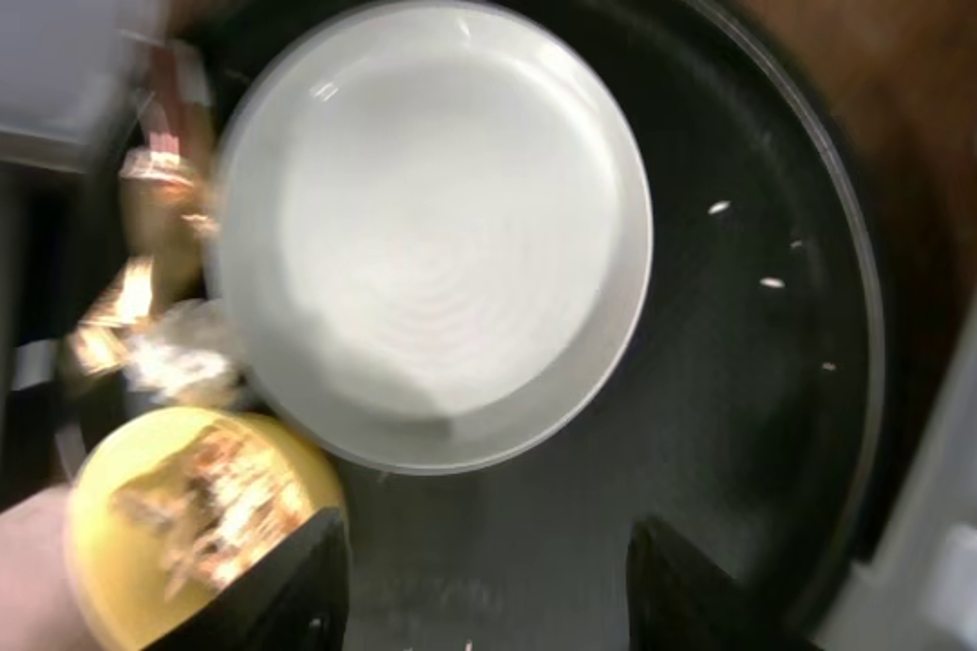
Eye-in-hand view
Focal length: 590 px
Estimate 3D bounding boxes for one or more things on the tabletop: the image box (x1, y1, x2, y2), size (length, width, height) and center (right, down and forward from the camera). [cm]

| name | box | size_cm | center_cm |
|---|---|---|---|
| clear plastic wrapper | [125, 300, 241, 407] | [5.2, 4.5, 3.5] | [-13.1, 1.0, 26.6] |

